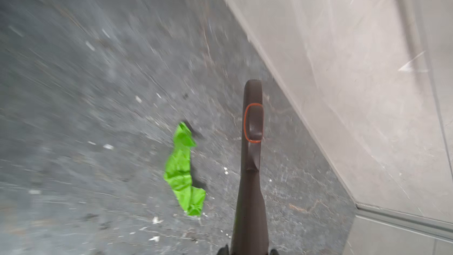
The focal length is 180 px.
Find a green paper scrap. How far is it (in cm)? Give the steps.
Position in the image: (189, 195)
Edges: (174, 134), (190, 215)
Apparent size = √((190 - 174)² + (215 - 134)²) = 83 px
True size ≈ 11.9 cm
Depth = focal length · true size / apparent size = 180 · 11.9 / 83 = 25.8 cm
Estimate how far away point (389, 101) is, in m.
0.320
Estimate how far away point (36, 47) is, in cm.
19.6
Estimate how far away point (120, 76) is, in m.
0.237
